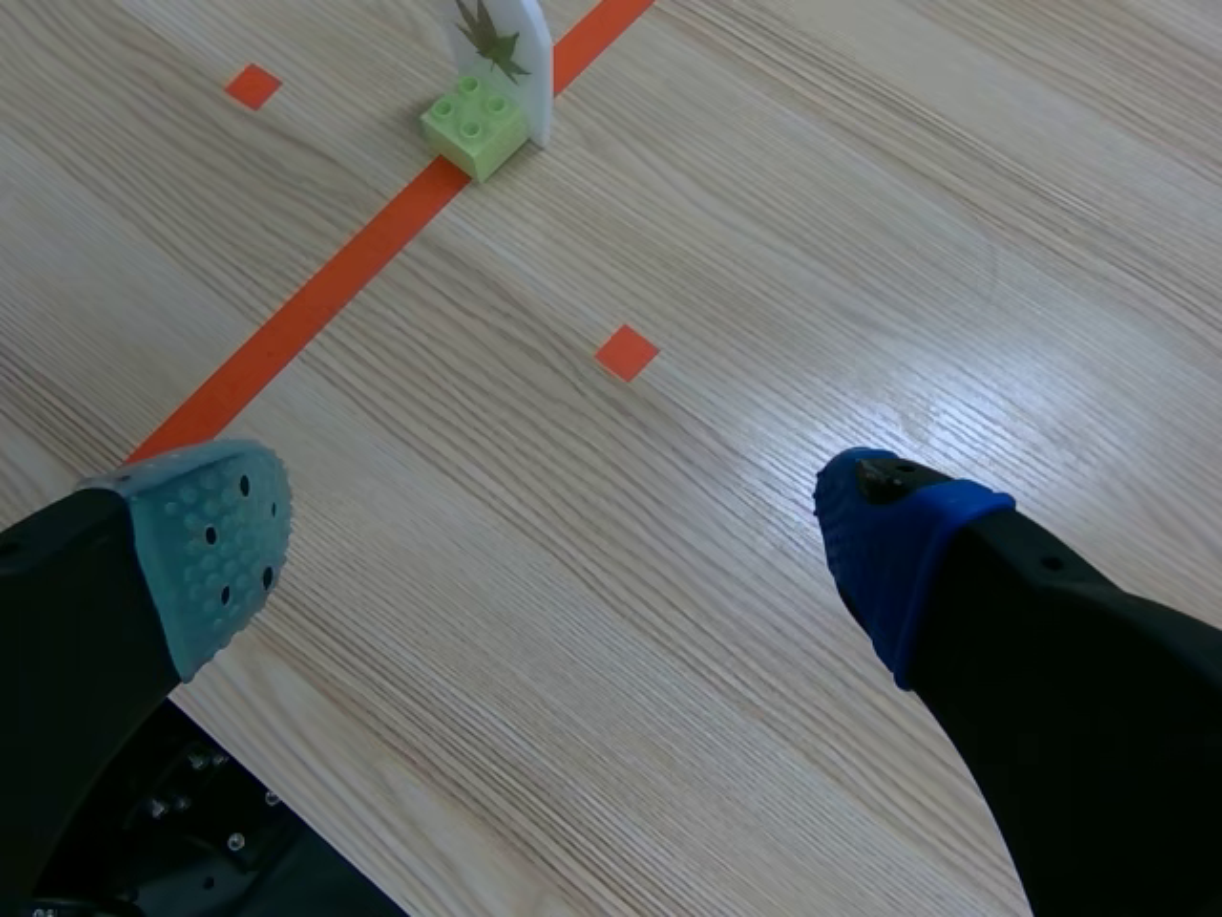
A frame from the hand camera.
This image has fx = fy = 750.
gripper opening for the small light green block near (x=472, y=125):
3.8 centimeters
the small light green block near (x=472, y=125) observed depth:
32.1 centimeters
